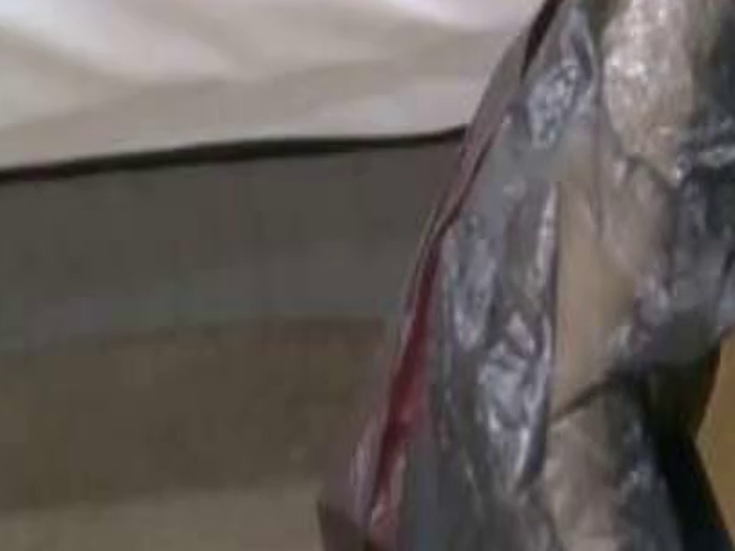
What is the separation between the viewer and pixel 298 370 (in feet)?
2.002

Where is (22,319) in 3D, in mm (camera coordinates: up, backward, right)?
(-24, -617, -230)

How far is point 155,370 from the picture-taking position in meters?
0.627

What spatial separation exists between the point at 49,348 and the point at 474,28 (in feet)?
1.259

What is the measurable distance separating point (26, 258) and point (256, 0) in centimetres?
30.1

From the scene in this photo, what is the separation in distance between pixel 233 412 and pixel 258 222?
0.098 metres

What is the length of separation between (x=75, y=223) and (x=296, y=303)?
0.147 m

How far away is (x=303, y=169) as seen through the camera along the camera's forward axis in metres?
0.561

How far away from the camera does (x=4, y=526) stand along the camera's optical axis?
0.577m

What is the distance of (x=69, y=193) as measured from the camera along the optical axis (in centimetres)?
56.2

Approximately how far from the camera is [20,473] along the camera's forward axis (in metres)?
0.597

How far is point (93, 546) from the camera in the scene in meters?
0.561

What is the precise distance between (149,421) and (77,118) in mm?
243

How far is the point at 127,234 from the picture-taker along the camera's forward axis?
1.908 ft

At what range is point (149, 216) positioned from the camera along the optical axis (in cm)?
57.5

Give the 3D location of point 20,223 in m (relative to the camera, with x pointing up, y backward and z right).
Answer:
(0.023, -0.570, -0.212)

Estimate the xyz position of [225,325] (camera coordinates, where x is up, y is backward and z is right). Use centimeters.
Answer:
(-2.8, -64.2, -9.9)

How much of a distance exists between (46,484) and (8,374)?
82 mm
